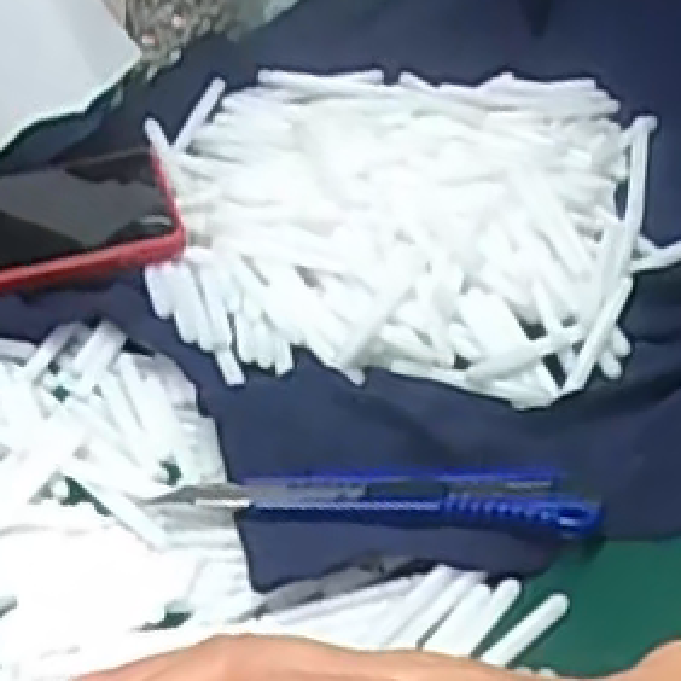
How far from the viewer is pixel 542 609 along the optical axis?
0.431 m

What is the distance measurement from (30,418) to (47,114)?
0.174 metres

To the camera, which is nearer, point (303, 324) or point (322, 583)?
point (322, 583)

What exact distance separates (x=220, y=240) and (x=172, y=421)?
0.312 ft

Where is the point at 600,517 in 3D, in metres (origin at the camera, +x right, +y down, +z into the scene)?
(0.081, 0.055, 0.453)

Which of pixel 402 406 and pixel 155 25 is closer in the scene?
pixel 402 406

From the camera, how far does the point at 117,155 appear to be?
0.606 metres

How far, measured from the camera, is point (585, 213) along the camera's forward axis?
1.884 feet

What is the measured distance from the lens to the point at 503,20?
0.668 meters

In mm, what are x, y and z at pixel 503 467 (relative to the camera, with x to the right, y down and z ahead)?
(52, 41, 465)

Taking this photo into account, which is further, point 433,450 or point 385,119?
point 385,119

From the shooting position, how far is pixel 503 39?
0.658 m

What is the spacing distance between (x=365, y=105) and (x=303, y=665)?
0.400 m

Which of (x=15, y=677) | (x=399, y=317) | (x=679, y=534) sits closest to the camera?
(x=15, y=677)

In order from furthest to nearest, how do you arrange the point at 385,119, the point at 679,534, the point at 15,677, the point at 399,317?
the point at 385,119 → the point at 399,317 → the point at 679,534 → the point at 15,677

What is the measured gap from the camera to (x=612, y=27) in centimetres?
85.9

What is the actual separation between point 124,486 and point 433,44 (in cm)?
27.8

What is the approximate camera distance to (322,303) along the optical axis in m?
0.544

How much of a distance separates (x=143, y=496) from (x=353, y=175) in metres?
0.183

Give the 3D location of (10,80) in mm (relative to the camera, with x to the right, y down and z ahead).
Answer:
(-144, -113, 622)

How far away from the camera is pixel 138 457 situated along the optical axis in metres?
0.485

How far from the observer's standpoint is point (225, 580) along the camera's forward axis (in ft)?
1.443

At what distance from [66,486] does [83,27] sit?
22.7cm
